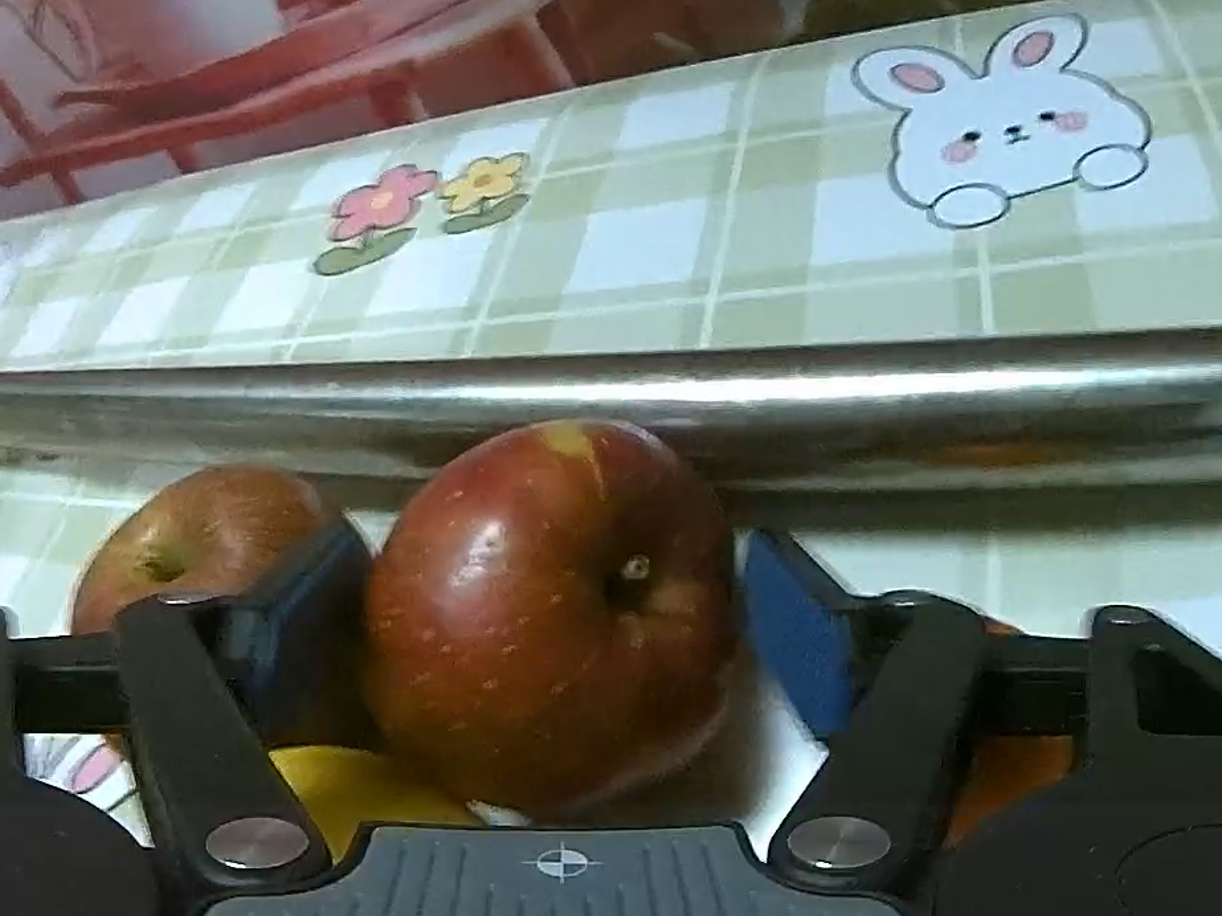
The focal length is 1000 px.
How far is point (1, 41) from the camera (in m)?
0.588
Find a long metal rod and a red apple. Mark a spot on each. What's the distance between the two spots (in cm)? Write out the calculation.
Long metal rod: at (812, 438), depth ≈ 17.2 cm
Red apple: at (555, 588), depth ≈ 11.9 cm
Offset in the image plane ≈ 4.7 cm
Depth offset = 17.2 − 11.9 = 5.3 cm
Distance = √(offset in the image plane² + depth offset²) = √(4.7² + 5.3²) = 7.1 cm
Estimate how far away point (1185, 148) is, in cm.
20.7
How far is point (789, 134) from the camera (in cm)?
27.3
